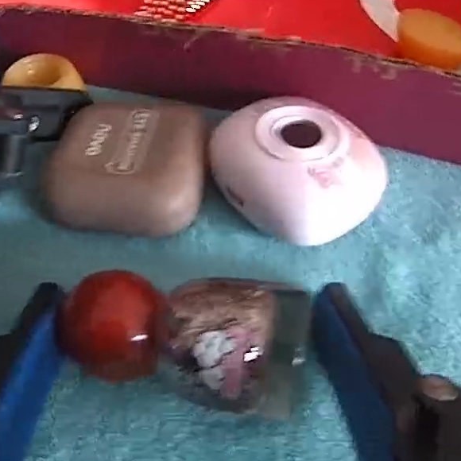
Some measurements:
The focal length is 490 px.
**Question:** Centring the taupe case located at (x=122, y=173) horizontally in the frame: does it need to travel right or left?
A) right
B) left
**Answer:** A)

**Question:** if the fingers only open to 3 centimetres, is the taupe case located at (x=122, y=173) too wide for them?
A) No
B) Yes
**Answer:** B)

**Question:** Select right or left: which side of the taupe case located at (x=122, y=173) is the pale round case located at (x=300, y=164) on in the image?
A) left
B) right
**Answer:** B)

